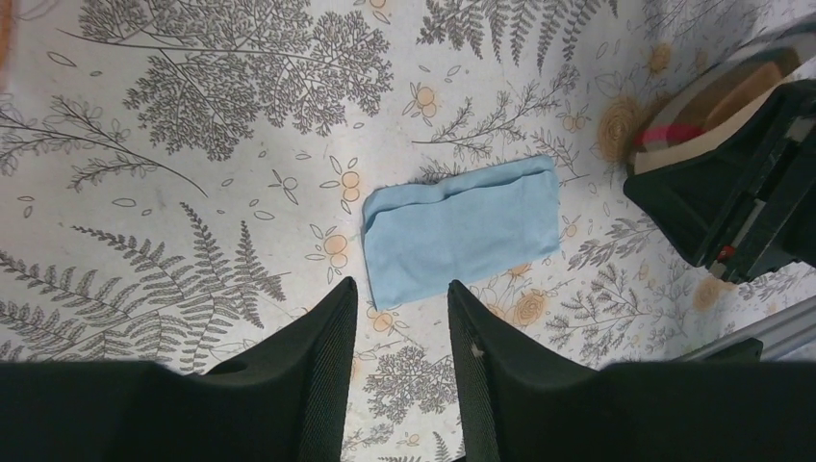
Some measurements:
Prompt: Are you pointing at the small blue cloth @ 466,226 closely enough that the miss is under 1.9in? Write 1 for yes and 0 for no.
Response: 0

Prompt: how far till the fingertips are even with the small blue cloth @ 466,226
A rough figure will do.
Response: 9cm

